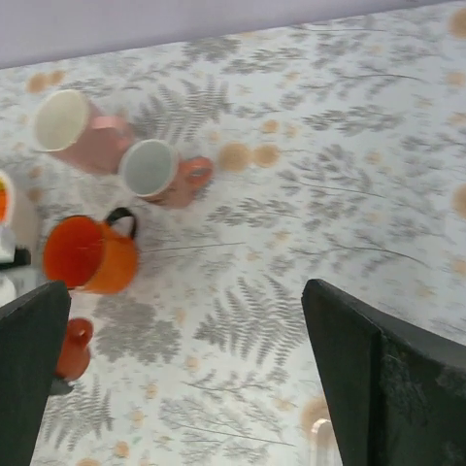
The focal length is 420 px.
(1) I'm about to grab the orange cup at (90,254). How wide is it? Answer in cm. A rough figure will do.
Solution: 11 cm
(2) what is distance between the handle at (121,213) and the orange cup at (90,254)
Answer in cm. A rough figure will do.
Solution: 10 cm
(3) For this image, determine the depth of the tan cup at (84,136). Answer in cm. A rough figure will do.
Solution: 49 cm
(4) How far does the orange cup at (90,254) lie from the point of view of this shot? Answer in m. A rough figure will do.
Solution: 0.55 m
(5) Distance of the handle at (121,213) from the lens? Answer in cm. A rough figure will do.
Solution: 49 cm
